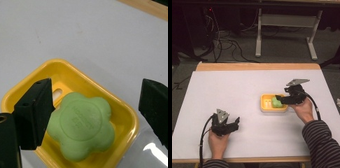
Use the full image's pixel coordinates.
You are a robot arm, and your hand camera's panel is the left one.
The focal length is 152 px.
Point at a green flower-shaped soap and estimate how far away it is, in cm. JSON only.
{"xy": [84, 124], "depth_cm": 13.5}
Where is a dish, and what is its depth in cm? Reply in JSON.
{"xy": [120, 115], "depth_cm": 16.0}
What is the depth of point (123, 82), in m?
0.212
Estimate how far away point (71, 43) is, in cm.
25.3
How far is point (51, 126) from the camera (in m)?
0.138
